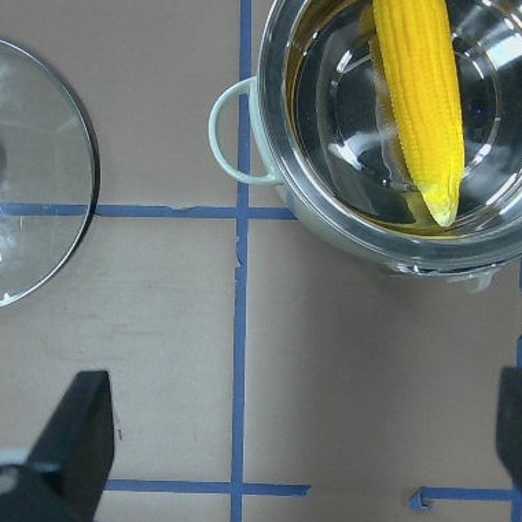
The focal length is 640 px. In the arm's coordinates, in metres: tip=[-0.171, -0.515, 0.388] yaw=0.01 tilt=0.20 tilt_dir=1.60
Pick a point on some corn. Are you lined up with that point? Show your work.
Corn: pixel (412, 21)
Spot straight below the gripper: (284, 274)
Error right in the image ≈ 0.090 m
Error up in the image ≈ 0.181 m
Image right, in the arm's axes = (cos(yaw), sin(yaw)) = (cos(0.01), sin(0.01)) = (1.000, 0.010)
Image up, in the arm's axes = (-sin(yaw), cos(yaw)) = (-0.010, 1.000)
Move = error right × image right + error up × image up = 0.090 × (1.000, 0.010) + 0.181 × (-0.010, 1.000) = (0.088, 0.182) m
Target = tip + move = (-0.171, -0.515) + (0.088, 0.182) = (-0.083, -0.333) m
Length of the move = √(0.088² + 0.182²) = 0.202 m
Lined up (within 0.02 m)? 0.202 ≥ 0.02, so no
